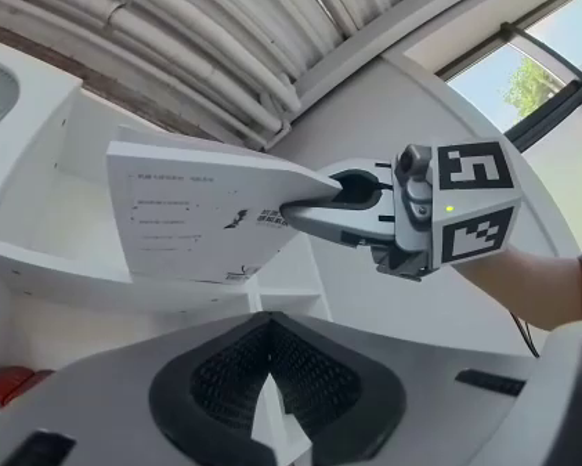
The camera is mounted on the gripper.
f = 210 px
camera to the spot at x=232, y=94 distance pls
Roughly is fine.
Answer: about 839 millimeters
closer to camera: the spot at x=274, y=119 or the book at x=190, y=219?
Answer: the book at x=190, y=219
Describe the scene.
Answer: A hand-held gripper with black and white square markers holds a white book or booklet in front of white shelving. White pipes run along the ceiling, and a window shows some green leaves outside. The dark fingers of another gripper are visible at the bottom of the view.
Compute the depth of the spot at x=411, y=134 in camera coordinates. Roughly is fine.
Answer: about 855 millimeters
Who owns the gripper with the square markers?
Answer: The photo can't tell me who owns it.
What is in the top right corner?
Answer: a window
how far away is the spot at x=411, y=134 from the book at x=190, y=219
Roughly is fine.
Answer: about 1045 millimeters
